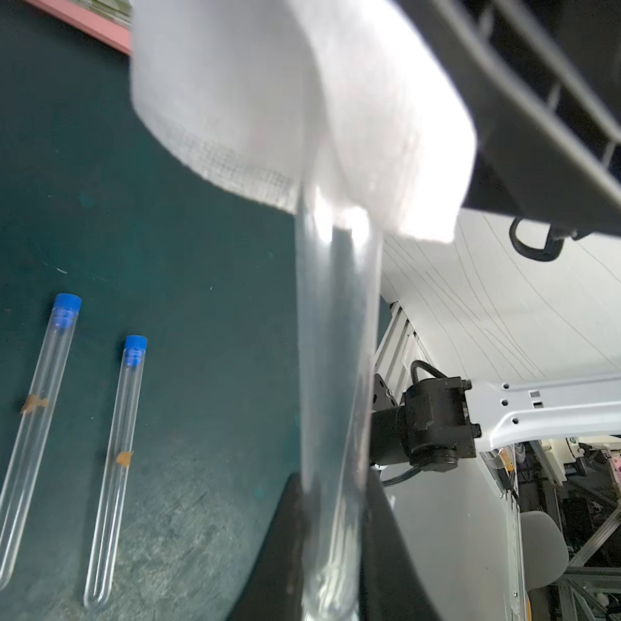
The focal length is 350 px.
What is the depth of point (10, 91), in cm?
27.2
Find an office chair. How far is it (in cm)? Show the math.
Pixel: (540, 543)
Opposite edges: (542, 511), (548, 585)
Apparent size = √((548 − 542)² + (585 − 511)²) = 74 px
Real size ≈ 22.2 cm
Distance = focal length × real size ÷ apparent size = 350 × 22.2 ÷ 74 = 105.0 cm
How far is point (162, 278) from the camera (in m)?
0.316
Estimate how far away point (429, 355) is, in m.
0.723
